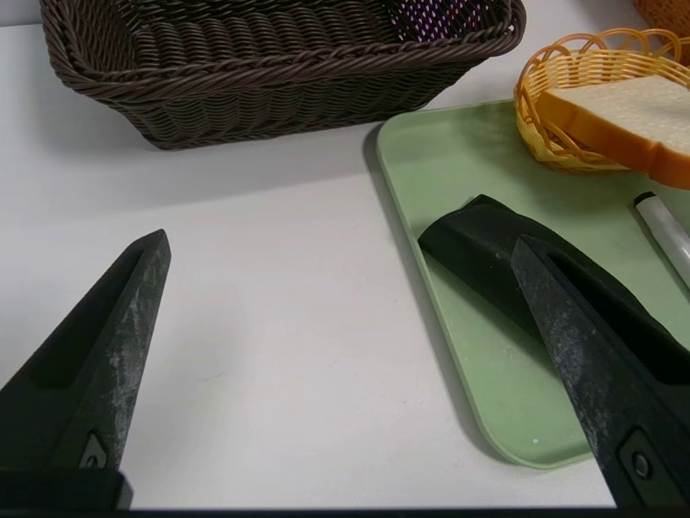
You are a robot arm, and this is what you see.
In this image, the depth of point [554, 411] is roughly 29.6 centimeters.
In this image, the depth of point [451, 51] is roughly 29.2 centimeters.
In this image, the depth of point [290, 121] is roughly 34.7 centimeters.
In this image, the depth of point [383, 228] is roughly 34.0 centimeters.
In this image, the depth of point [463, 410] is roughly 28.9 centimeters.
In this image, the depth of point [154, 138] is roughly 32.6 centimeters.
